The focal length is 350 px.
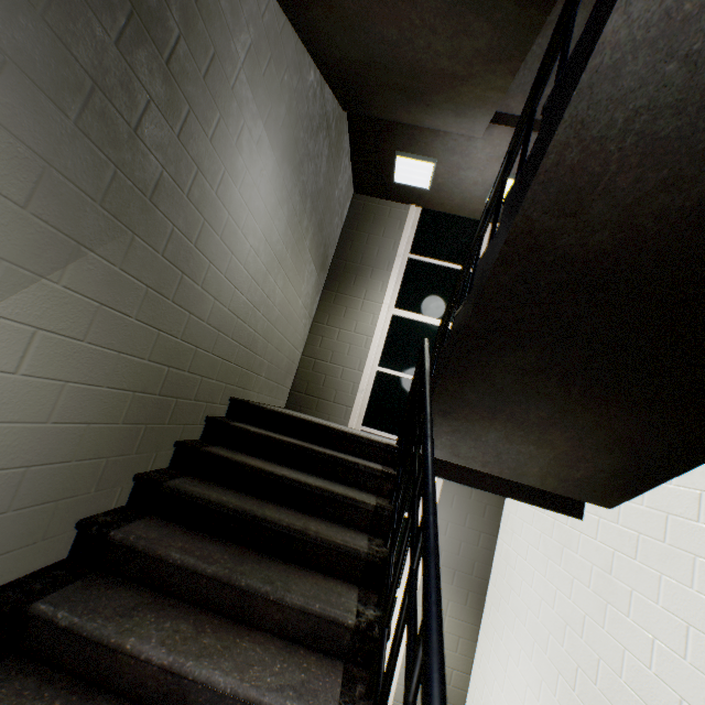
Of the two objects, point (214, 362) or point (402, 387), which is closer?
point (214, 362)

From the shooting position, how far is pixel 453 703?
3.95 meters

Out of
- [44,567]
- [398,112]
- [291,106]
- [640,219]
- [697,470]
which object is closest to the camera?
[640,219]

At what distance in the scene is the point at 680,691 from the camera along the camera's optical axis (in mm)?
1744

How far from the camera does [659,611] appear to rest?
6.45 feet

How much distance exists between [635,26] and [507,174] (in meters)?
1.12

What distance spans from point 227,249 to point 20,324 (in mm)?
1295

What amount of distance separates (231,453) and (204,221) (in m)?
1.49

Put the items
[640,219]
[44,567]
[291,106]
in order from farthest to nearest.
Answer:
[291,106], [44,567], [640,219]

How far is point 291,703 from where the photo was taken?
1.20 metres

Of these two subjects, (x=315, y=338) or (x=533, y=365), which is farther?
(x=315, y=338)

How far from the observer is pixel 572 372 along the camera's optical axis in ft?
5.67

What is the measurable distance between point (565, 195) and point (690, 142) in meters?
0.31

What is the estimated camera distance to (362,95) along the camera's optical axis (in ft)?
10.7

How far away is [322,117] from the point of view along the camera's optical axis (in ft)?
10.8

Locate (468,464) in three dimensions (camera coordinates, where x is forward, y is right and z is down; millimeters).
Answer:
(2623, 865, 832)

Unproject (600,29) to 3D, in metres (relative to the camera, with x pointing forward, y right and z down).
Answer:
(0.92, 0.64, -0.84)

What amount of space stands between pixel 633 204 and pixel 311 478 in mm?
2147

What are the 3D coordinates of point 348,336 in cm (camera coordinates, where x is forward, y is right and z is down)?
(488, -5, -22)

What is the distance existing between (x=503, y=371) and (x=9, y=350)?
6.69 feet

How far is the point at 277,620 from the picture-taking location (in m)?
1.54

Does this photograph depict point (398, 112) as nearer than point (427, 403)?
No

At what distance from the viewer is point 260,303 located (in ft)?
9.96
